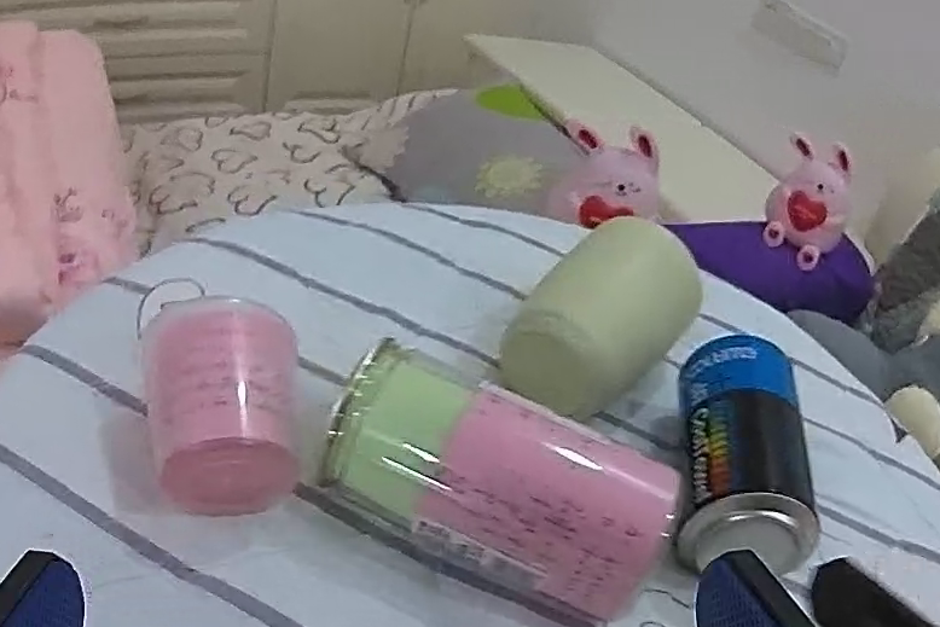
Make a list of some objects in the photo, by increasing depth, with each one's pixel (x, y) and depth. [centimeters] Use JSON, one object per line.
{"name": "pink plastic cup", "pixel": [219, 372], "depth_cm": 28.0}
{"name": "black and blue can", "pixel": [747, 459], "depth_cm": 28.6}
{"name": "pale green cup", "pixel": [618, 302], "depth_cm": 35.0}
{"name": "pink rabbit figurine", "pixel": [608, 183], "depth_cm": 71.2}
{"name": "pink rabbit figurine", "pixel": [807, 209], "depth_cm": 84.5}
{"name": "purple blanket", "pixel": [840, 286], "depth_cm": 86.9}

